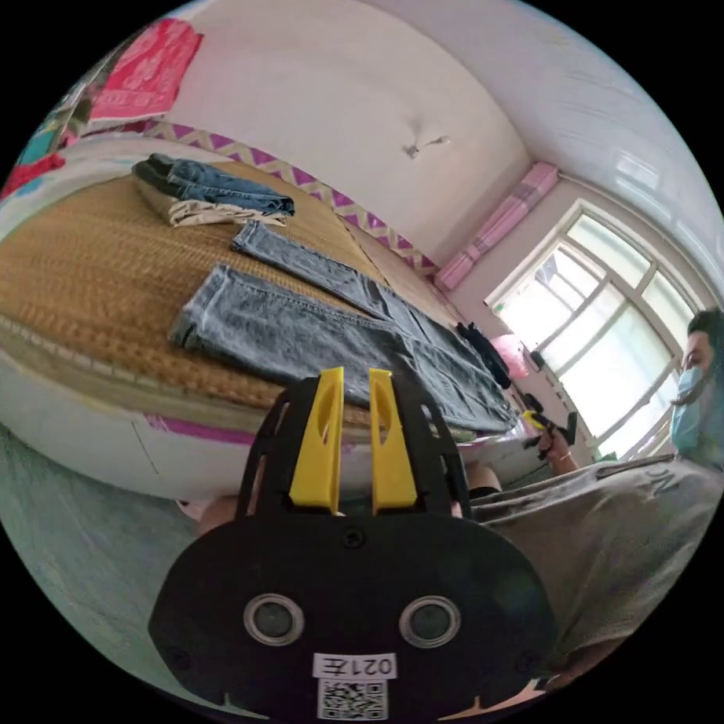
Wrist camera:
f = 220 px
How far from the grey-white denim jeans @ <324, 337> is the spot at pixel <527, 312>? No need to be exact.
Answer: Straight-line distance, the spot at pixel <527, 312> to the grey-white denim jeans @ <324, 337>: 10 feet.
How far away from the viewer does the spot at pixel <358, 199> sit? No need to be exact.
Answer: The distance between the lens and the spot at pixel <358, 199> is 7 feet.
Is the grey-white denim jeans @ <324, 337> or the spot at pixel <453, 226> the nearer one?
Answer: Of the grey-white denim jeans @ <324, 337> and the spot at pixel <453, 226>, nearest the camera position is the grey-white denim jeans @ <324, 337>.
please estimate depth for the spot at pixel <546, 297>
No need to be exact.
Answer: The depth at the spot at pixel <546, 297> is 7 feet.
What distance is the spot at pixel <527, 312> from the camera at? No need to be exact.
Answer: The distance from the camera to the spot at pixel <527, 312> is 8 feet.
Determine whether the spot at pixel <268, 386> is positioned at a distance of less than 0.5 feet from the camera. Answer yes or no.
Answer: no
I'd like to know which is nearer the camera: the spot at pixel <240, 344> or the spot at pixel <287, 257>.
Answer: Looking at the spot at pixel <240, 344> and the spot at pixel <287, 257>, the camera sits closer to the spot at pixel <240, 344>.
